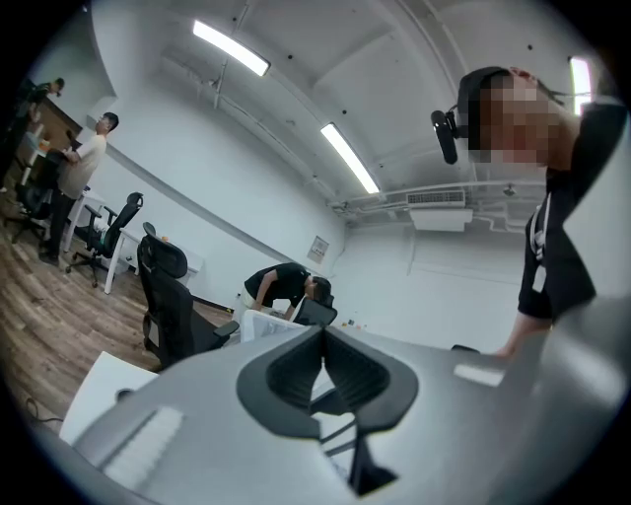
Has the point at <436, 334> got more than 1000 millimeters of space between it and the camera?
Yes
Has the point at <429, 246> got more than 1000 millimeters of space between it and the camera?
Yes
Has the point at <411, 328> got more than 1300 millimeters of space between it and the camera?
Yes
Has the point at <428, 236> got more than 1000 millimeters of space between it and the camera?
Yes
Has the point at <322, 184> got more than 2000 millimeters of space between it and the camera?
Yes
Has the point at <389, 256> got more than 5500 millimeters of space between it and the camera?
No
